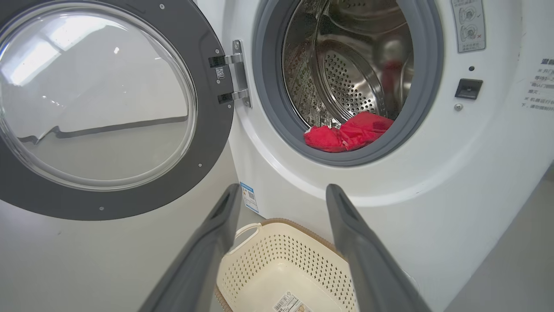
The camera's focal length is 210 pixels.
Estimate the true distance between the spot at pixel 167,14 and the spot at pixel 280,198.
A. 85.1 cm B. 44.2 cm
B. 44.2 cm
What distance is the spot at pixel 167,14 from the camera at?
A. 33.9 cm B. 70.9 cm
A. 33.9 cm
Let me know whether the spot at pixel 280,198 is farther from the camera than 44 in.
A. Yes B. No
B. No
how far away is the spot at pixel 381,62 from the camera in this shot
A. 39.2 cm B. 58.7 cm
B. 58.7 cm
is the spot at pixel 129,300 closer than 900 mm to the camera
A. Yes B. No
A. Yes
